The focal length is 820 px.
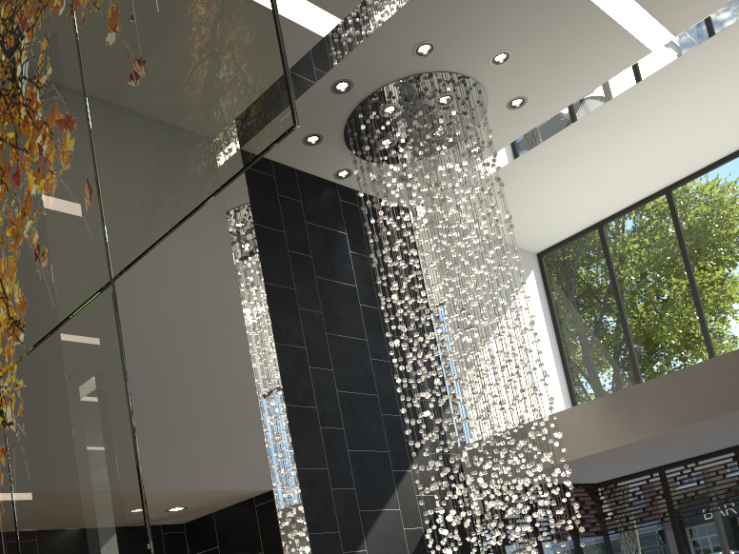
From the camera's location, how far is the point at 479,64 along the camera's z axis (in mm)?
7517

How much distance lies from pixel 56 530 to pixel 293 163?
702 cm

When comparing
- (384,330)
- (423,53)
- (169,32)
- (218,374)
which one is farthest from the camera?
(384,330)

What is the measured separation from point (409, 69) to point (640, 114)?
270 centimetres

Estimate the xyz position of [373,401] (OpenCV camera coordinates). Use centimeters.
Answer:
(5, 115, 775)

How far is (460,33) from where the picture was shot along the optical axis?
712cm

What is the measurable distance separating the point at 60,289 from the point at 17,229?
0.22m

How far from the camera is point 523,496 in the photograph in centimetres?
629

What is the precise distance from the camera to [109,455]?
1.27 meters

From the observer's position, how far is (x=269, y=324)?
7.16 meters

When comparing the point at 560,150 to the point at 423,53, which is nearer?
the point at 423,53

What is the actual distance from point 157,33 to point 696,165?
9569 mm

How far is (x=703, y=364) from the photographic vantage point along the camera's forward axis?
23.8 feet

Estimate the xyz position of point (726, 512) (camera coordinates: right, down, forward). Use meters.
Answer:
(3.98, 2.58, 9.01)

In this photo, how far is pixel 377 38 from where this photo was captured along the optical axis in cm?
696

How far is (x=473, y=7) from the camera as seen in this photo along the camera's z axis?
6890mm

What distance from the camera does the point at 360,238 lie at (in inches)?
340

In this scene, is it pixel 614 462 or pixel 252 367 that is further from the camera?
pixel 614 462

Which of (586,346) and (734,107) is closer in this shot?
(734,107)

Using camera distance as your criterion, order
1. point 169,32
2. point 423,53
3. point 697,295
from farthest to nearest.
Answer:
point 697,295 > point 423,53 > point 169,32

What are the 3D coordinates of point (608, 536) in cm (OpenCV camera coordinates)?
(296, 313, 984)

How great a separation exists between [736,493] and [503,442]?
11.6 ft

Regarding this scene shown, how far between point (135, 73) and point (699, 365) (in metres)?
6.82
